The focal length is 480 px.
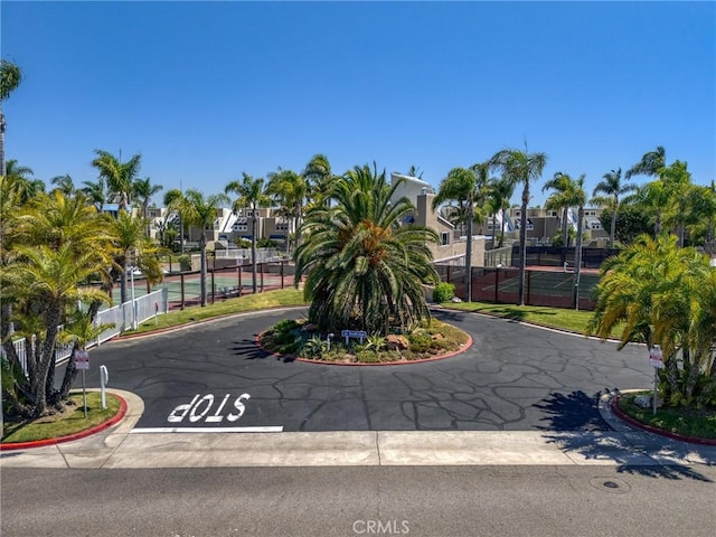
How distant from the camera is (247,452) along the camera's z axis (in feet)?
39.1

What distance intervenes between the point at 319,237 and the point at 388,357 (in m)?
6.30

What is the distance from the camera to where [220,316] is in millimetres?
28781

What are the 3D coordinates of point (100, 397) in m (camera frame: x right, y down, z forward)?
(-8.24, 4.13, 15.30)

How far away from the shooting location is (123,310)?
78.1 feet

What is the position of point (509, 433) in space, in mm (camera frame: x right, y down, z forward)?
(4142, 4509, 13086)

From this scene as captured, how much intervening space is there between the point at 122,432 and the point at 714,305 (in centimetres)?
1630

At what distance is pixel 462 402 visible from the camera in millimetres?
15320

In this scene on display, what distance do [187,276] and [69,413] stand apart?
36.8 m

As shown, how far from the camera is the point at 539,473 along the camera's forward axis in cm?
1076

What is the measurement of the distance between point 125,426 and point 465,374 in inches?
455

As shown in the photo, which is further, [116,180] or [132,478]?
[116,180]

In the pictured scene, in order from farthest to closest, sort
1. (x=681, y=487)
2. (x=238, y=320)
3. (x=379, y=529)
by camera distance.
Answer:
(x=238, y=320)
(x=681, y=487)
(x=379, y=529)

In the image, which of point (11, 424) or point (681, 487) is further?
point (11, 424)

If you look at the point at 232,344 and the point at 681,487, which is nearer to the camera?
the point at 681,487

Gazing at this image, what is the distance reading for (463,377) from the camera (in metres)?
17.7

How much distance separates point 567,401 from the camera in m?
15.5

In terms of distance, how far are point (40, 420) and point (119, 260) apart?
537cm

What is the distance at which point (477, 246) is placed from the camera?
51438mm

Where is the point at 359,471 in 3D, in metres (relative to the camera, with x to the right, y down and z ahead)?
(0.04, 4.57, 10.79)

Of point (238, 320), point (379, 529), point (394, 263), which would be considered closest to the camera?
point (379, 529)

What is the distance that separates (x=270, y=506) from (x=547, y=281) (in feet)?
130

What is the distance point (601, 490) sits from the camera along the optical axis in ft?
32.8
